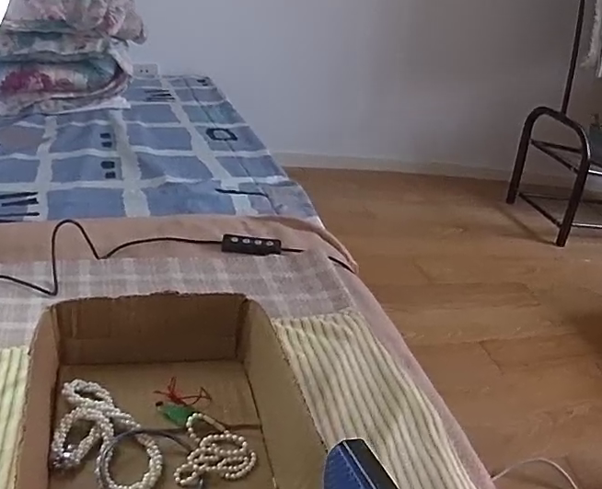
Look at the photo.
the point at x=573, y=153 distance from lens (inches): 71.3
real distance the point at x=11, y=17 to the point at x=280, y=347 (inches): 39.0
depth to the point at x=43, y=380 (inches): 14.2
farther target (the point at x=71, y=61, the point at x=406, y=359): point at x=71, y=61
